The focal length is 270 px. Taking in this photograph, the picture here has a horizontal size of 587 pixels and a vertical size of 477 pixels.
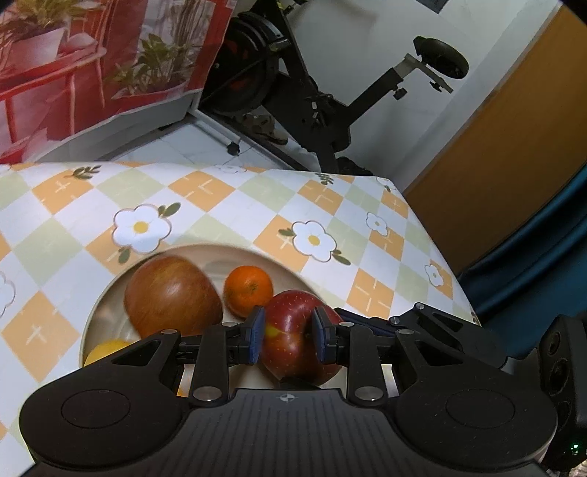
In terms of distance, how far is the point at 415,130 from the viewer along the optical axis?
3.515 ft

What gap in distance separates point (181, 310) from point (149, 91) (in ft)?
3.03

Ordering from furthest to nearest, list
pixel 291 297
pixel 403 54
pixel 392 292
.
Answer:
pixel 403 54
pixel 392 292
pixel 291 297

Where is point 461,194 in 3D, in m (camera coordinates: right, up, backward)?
(0.467, 0.146, -0.623)

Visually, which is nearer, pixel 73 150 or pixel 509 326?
pixel 509 326

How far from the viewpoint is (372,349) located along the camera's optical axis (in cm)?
8.4

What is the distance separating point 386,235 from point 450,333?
21.9cm

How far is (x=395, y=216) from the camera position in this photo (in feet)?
1.35

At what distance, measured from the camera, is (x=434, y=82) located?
2.344 feet

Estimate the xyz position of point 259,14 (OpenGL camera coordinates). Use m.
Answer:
(-0.114, 0.925, -0.788)

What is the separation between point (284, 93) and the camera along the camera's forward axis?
0.98 m

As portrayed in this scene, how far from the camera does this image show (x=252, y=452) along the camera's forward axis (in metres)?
0.04

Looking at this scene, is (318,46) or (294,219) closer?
(294,219)

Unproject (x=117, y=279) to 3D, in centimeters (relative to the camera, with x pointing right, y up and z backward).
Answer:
(-11.6, -2.1, -16.1)

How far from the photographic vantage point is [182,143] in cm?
103.4

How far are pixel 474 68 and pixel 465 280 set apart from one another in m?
0.89

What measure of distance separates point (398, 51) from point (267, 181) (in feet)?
3.46

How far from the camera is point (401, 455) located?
39mm

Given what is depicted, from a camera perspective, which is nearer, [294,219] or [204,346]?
[204,346]

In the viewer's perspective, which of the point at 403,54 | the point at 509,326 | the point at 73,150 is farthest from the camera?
the point at 403,54

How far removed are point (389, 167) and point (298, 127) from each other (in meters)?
0.50

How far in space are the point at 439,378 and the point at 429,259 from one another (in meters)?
0.37

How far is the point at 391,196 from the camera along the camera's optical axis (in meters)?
0.45
